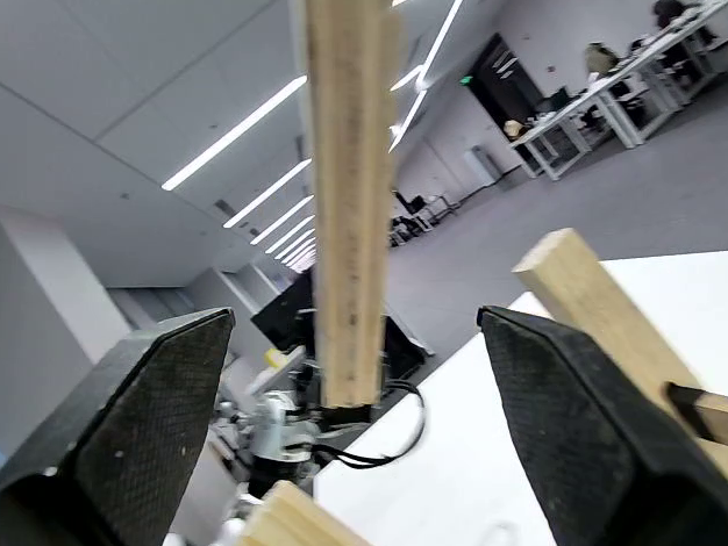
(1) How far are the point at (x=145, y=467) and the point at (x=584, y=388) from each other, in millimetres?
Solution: roughly 75 mm
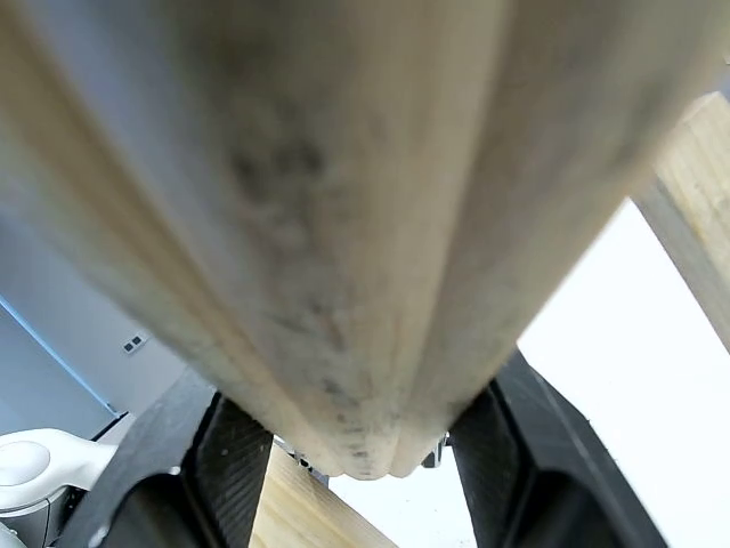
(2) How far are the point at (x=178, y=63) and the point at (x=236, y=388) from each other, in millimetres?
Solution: roughly 49 mm
